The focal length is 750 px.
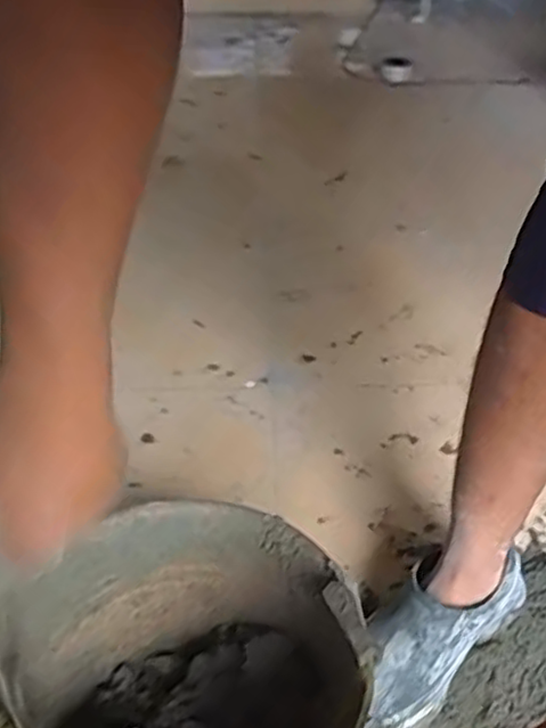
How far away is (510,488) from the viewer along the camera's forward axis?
62.0 centimetres

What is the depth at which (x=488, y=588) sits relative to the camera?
66.9cm

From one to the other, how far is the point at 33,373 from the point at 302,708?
1.108 ft

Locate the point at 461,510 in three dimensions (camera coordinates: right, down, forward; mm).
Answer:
(172, 134, 655)

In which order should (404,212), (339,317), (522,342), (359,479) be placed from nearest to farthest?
(522,342) < (359,479) < (339,317) < (404,212)

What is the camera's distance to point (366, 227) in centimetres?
148.7

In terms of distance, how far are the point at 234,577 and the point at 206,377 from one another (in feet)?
1.619

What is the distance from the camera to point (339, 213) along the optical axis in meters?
1.535

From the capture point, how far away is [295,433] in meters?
0.994

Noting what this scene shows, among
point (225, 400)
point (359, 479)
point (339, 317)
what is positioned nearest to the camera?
point (359, 479)

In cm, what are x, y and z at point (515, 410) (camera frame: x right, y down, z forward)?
(19.6, 3.8, 58.6)

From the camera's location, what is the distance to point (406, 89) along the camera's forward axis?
2.185 meters

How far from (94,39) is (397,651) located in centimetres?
52.6

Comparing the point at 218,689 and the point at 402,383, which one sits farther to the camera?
the point at 402,383

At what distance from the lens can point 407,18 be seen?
8.759 ft

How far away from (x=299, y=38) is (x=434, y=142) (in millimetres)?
1001

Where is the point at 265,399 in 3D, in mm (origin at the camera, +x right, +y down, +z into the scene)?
(-9, 54, 1055)

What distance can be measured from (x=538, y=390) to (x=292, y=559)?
240mm

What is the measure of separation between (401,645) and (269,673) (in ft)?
0.450

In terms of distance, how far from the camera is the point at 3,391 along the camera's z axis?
1.322 feet

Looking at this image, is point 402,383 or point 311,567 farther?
point 402,383

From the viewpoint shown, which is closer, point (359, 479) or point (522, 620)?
point (522, 620)

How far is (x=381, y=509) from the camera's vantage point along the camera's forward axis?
878 millimetres
